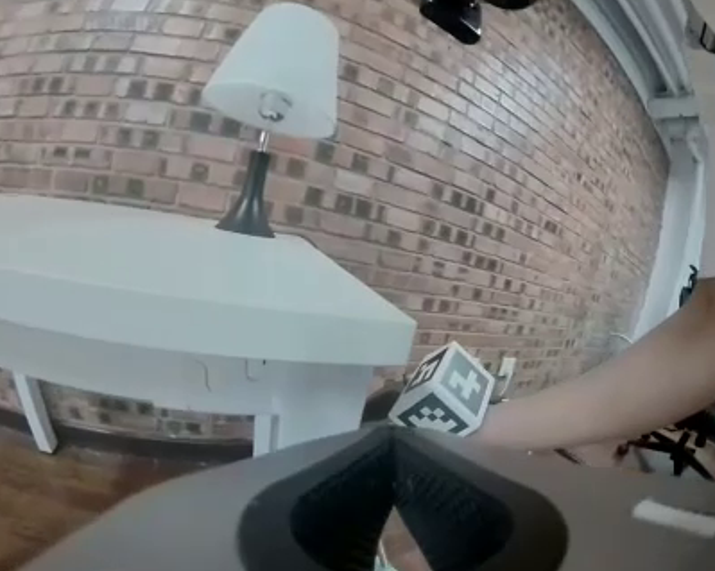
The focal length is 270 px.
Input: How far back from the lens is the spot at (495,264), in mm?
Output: 953
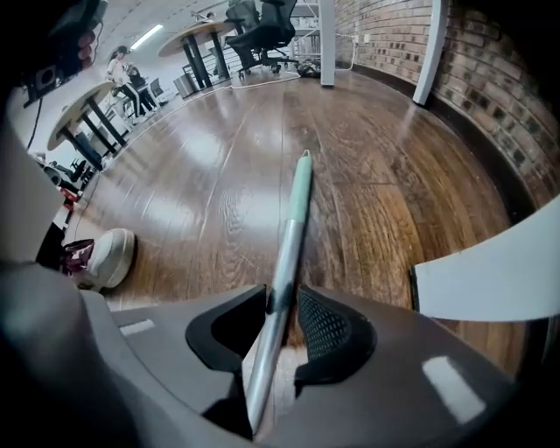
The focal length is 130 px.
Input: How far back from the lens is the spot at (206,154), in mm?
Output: 234
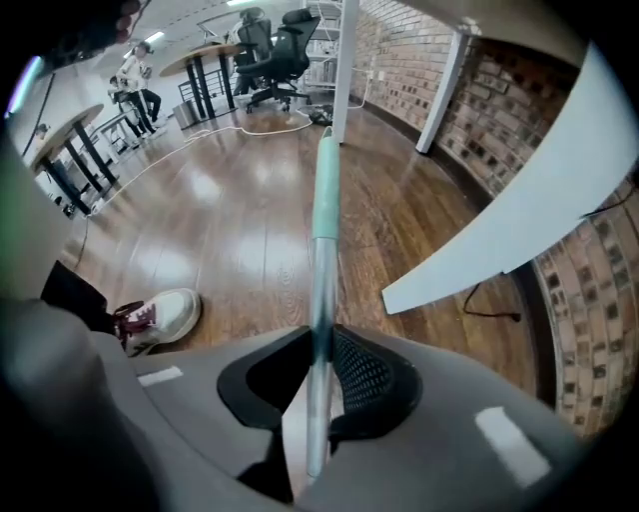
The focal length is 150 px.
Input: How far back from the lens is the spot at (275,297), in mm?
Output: 288
